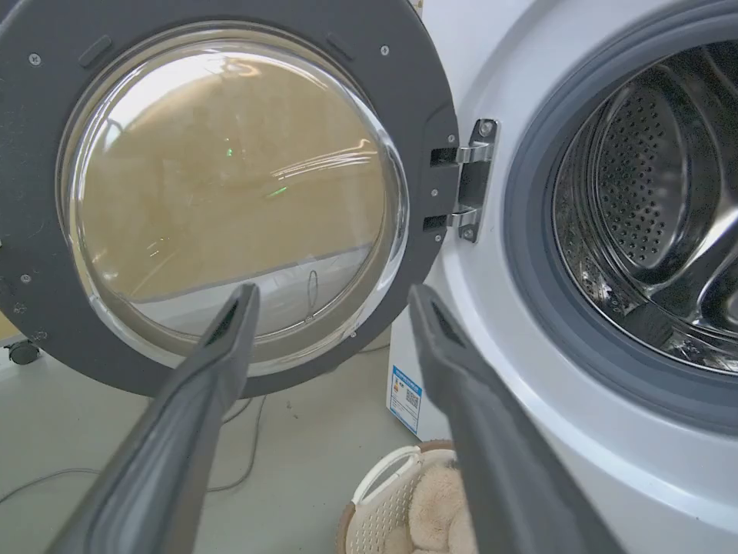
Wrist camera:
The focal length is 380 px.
The depth of pixel x=720, y=307 is 62.6 cm.
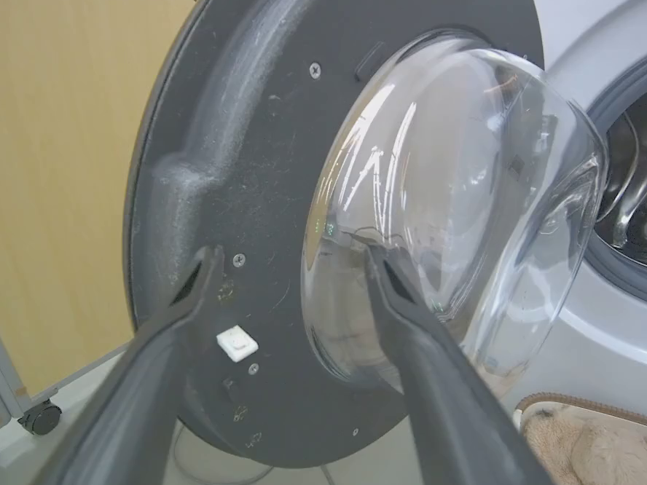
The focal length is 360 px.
The depth of pixel x=162, y=137 is 17.0 cm.
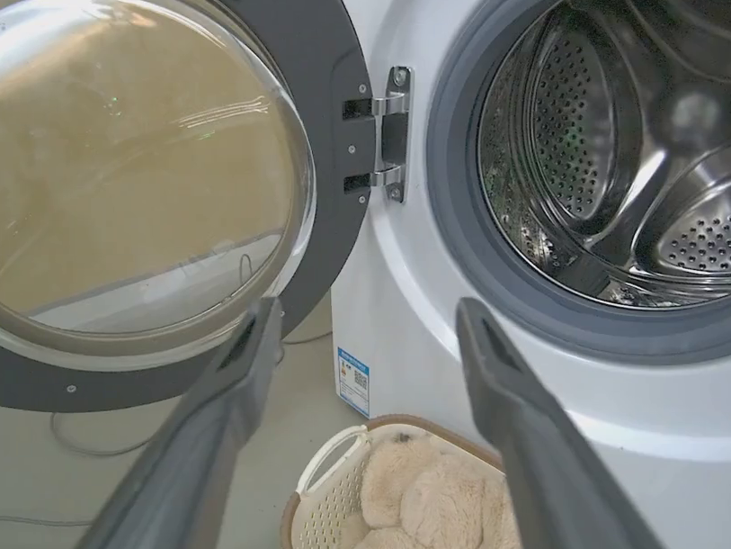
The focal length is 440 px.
The depth of pixel x=655, y=158 is 64.3 cm.
